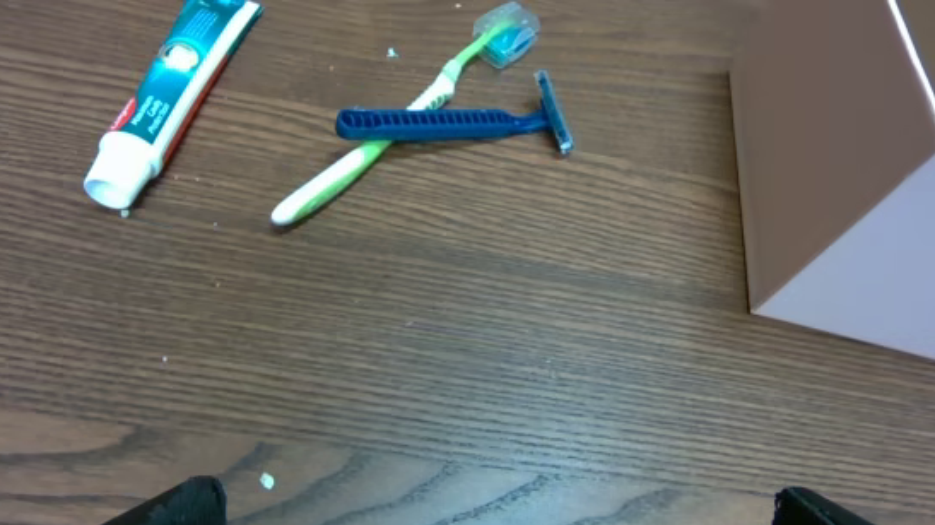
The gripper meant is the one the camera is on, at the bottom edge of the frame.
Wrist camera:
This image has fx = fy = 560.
Input: What offset, measured in the gripper's frame, separates the fingertips from the box located at (x=889, y=91) (inches)? Positive means right and down and forward.
Output: 5.5, -2.2, 5.6
